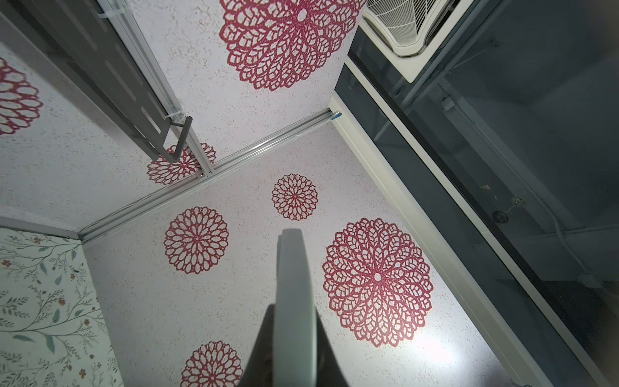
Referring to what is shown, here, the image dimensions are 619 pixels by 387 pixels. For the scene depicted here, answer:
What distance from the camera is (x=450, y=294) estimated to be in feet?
2.435

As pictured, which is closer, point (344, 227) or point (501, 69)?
point (344, 227)

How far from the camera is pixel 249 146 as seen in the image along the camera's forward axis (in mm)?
809

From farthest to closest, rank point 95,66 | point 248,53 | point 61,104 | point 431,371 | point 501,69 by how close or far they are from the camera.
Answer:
point 501,69 → point 431,371 → point 248,53 → point 61,104 → point 95,66

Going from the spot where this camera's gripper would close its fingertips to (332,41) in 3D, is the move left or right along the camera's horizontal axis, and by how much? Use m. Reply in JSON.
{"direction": "right", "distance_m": 0.114}

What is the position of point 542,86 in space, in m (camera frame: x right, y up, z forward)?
(1.973, 0.769, 1.702)

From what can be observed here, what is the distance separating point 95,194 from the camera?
1.948 feet

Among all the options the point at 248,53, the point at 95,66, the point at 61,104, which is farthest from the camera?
the point at 248,53

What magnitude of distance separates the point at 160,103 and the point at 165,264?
48.7 cm

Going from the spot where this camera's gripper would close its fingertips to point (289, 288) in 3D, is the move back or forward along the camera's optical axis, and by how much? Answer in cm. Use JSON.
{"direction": "back", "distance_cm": 2.1}

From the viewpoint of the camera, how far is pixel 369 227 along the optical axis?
79.1 centimetres

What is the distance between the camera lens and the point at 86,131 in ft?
1.440

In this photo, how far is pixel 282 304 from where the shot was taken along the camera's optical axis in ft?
0.225

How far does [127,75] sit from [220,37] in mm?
183

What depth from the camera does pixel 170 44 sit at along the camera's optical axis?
390mm

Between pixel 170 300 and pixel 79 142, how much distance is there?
0.467 m

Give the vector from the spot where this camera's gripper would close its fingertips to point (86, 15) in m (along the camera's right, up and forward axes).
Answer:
(-0.252, 0.257, 0.174)

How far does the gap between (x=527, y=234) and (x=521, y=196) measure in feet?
0.974

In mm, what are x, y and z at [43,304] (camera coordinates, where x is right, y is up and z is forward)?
(-515, -221, 450)

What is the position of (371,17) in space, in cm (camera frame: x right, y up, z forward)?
(66.6, 134.7, 178.4)

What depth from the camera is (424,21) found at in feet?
4.811

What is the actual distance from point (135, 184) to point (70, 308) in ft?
1.033

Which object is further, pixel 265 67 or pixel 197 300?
pixel 197 300

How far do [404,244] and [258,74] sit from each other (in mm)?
712

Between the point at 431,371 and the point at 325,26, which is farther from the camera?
the point at 431,371

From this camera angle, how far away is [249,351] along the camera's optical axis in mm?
642

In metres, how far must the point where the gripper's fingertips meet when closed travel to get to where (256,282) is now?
0.657
